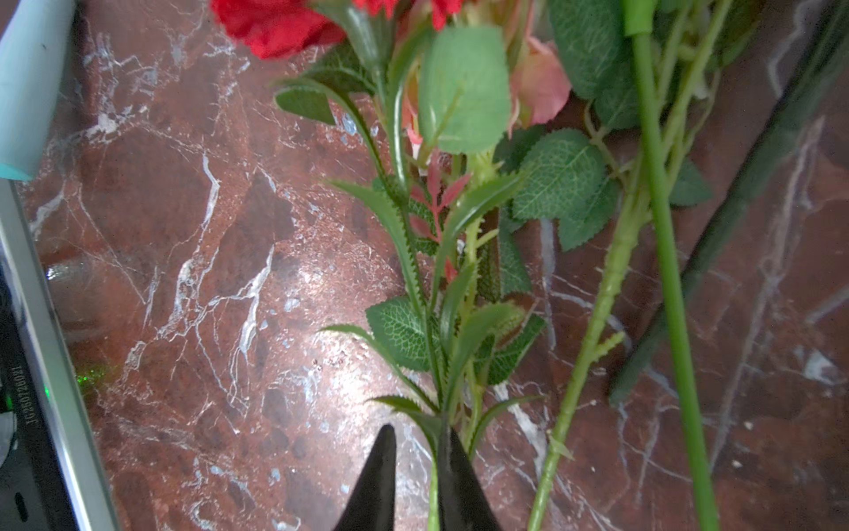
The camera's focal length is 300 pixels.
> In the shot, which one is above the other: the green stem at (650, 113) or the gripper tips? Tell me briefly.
The green stem at (650, 113) appears above the gripper tips in the shot.
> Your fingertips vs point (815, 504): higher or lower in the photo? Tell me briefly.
The fingertips are higher in the photo.
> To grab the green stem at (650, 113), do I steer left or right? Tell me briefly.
Confirmed: right.
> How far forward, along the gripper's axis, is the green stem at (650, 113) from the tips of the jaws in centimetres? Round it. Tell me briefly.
Close to 6 cm.
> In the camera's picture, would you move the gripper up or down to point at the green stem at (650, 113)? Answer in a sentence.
Camera frame says up.
